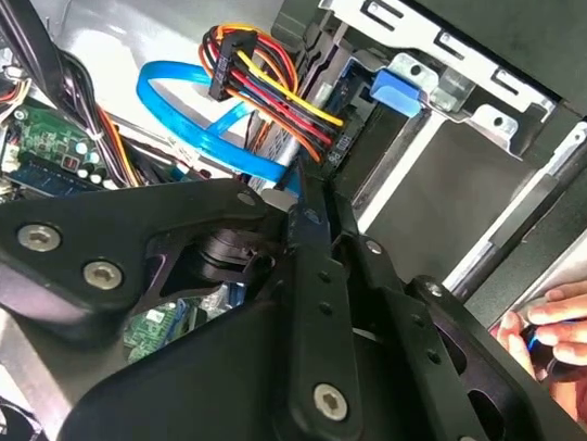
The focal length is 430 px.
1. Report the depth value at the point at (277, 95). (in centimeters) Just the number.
14.9
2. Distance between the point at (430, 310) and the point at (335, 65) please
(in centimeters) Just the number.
9.5
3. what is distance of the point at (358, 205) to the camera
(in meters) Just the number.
0.171
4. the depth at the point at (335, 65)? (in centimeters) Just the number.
15.9
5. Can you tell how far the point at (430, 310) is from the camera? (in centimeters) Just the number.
11.3
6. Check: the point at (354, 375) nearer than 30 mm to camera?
Nope
